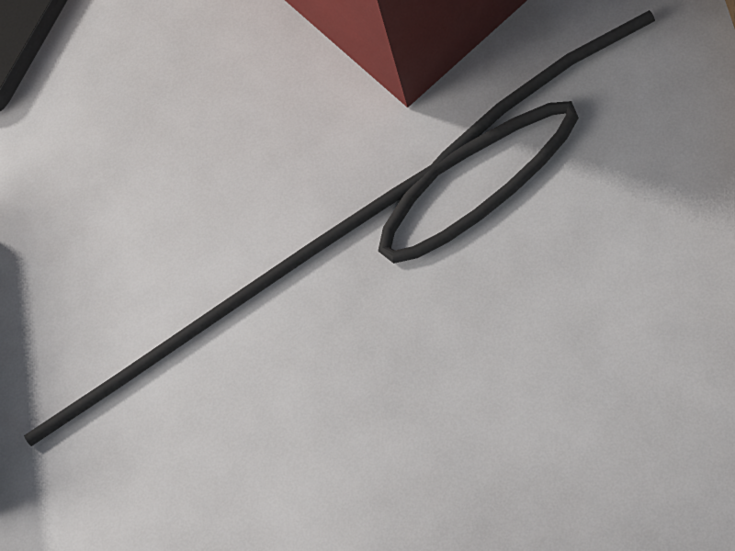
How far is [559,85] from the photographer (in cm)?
50.1

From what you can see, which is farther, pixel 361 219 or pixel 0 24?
pixel 0 24

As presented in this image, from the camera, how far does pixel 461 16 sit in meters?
0.49

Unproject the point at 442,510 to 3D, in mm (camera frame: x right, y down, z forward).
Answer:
(23, 73, 450)

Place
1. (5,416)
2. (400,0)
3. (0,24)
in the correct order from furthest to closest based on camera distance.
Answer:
1. (0,24)
2. (5,416)
3. (400,0)

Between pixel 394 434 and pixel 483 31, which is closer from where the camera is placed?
pixel 394 434

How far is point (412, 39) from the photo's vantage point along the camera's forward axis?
0.48m

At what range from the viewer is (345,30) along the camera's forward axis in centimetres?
49.7

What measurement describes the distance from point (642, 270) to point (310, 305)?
0.11m

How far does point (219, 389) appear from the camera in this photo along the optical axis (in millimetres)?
478

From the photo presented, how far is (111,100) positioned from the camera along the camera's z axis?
1.737ft

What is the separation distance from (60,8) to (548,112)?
0.19 meters

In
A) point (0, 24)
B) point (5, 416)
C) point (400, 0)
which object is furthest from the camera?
point (0, 24)

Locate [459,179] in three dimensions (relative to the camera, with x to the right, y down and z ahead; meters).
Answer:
(0.032, -0.033, 0.493)

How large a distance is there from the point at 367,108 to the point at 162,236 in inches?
3.37

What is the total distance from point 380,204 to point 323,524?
0.363ft

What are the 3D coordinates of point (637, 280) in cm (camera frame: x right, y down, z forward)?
(8.8, 0.2, 46.9)

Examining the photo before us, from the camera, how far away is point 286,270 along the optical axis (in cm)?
48.7

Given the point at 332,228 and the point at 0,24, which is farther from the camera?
the point at 0,24

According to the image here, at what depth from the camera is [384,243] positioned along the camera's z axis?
48.4cm

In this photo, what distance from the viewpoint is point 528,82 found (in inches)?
19.64

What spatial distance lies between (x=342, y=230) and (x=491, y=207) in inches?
2.01

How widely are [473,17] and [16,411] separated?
20.6 cm
